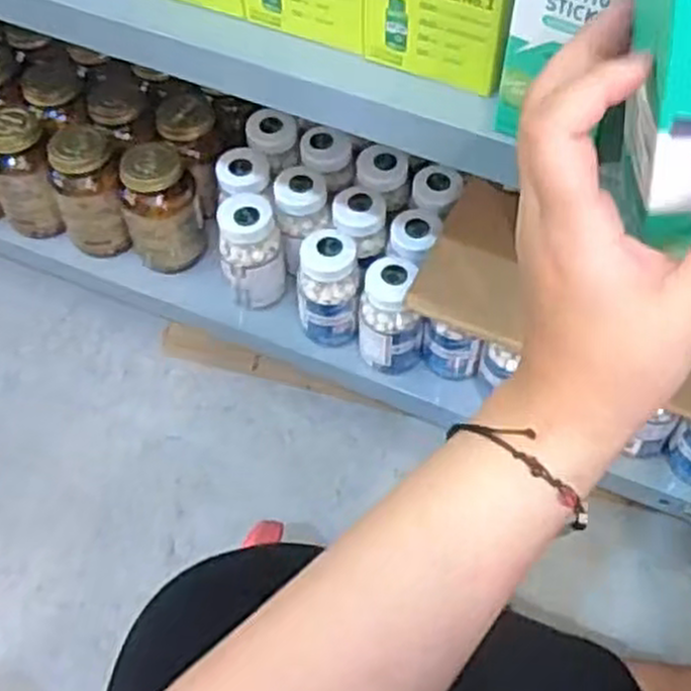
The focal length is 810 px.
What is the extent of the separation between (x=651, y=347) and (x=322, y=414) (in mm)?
527

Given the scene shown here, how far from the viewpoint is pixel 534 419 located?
29.4cm

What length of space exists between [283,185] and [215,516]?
297 mm

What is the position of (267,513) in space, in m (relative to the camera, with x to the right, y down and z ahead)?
(-0.064, 0.143, 0.744)

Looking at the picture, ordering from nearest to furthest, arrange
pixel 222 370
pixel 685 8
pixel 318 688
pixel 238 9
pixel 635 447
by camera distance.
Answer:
pixel 685 8 < pixel 318 688 < pixel 238 9 < pixel 635 447 < pixel 222 370

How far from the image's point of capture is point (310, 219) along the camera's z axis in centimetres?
66.2

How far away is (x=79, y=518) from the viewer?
0.748 m

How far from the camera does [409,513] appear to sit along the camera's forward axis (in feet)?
1.024

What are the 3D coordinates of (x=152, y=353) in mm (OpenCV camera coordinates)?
(-186, 4, 829)

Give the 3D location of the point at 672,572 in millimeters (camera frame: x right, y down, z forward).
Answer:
(279, 191, 688)

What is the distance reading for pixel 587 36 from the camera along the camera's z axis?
0.276m

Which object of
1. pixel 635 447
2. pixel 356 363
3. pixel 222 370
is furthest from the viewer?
pixel 222 370

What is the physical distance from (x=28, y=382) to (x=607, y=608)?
1.852 feet

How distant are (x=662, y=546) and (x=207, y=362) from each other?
0.448 m

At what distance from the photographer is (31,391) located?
0.813 metres

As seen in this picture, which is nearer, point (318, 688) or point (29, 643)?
point (318, 688)

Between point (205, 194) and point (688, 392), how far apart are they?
431mm

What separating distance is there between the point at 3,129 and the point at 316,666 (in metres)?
0.529

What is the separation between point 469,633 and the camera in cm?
30.9

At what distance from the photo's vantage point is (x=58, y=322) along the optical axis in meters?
0.850

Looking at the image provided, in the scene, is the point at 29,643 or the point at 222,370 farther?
the point at 222,370

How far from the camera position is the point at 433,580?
11.76 inches

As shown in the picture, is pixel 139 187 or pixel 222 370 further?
pixel 222 370
